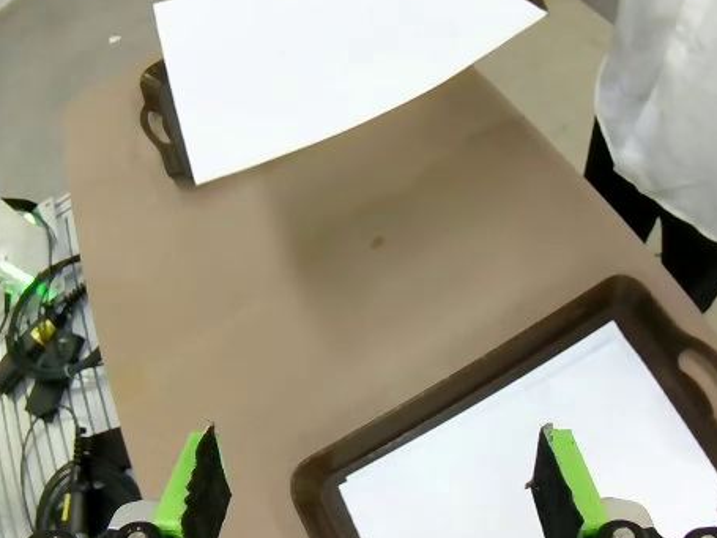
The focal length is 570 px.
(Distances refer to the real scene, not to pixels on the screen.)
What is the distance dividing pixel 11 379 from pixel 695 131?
1.052 m

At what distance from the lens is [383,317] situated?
584mm

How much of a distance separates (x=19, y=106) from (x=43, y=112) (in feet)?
0.932

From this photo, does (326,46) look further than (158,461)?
No

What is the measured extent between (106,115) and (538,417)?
809 millimetres

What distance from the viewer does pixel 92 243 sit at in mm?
741

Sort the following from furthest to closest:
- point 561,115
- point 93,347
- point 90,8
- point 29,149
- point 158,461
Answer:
point 90,8 > point 29,149 > point 561,115 > point 93,347 > point 158,461

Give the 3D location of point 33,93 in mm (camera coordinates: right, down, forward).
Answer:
(-1801, -963, 2688)

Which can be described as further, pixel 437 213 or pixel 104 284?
pixel 104 284

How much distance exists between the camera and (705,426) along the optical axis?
441 millimetres

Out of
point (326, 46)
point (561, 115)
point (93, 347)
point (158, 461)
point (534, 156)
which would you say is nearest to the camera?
point (326, 46)

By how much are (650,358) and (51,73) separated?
3238 mm

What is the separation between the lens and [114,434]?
742mm

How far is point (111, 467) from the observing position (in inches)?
27.83

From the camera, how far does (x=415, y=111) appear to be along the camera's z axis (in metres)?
0.707

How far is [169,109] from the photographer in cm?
82.3

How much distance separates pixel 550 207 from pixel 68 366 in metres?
0.720

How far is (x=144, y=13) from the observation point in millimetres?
2762

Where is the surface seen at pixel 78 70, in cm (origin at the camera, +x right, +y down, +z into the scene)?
(-151.0, -106.0, 266.8)

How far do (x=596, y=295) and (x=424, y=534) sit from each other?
0.901 ft

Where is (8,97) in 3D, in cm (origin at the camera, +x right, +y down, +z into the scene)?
(-204.5, -99.7, 277.2)

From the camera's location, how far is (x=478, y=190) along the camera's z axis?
629 mm
